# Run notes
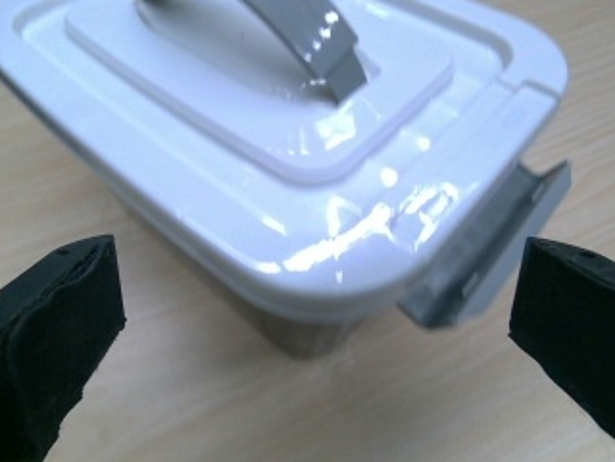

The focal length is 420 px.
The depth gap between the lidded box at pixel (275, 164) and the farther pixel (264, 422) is 3.2 in.
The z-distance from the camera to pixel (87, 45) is 7.1 in.
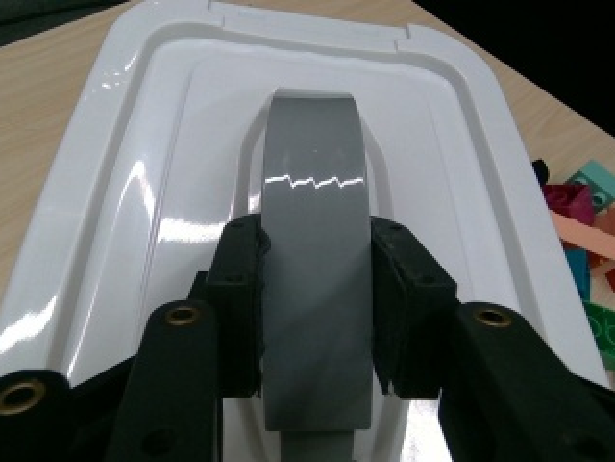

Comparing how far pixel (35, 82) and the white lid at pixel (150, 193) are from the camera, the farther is pixel (35, 82).
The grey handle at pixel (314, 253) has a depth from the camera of 3.8 in.
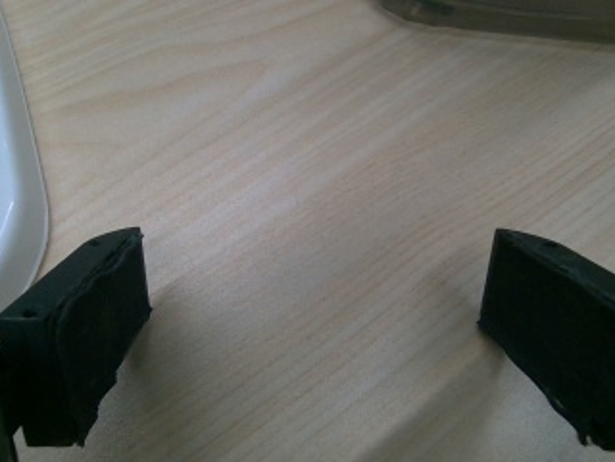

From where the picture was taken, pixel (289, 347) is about 4.1 in away.
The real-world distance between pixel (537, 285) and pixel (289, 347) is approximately 2.2 in.
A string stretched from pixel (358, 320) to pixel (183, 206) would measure 2.3 in.
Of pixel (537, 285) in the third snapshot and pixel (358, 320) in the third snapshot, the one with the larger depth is pixel (358, 320) in the third snapshot.
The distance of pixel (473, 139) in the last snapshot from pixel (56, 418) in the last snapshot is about 5.1 in.
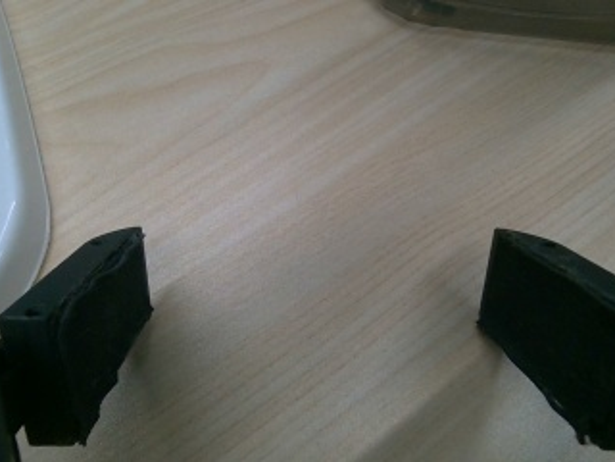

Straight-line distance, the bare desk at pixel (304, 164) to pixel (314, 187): 0.3 in.
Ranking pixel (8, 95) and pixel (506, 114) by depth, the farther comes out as pixel (506, 114).
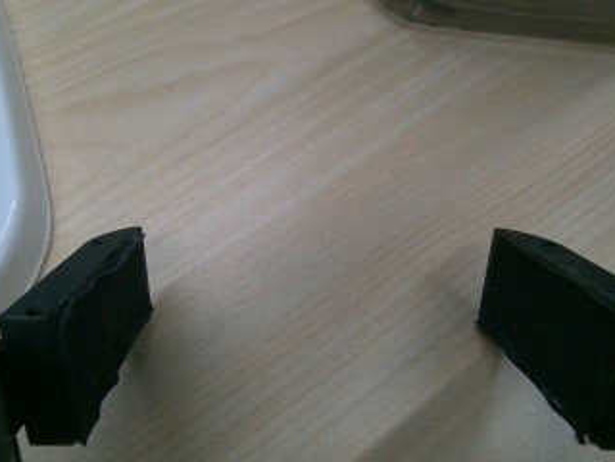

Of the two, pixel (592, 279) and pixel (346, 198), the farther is pixel (346, 198).
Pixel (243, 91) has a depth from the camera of 5.5 in.
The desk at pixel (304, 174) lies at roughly 5.0 in from the camera.
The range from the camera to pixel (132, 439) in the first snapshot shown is 8.4 in.
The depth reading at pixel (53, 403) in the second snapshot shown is 2.1 in.
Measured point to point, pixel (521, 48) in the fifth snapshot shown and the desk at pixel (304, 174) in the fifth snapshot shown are 3.8 in apart.
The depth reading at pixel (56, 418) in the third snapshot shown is 2.4 in.
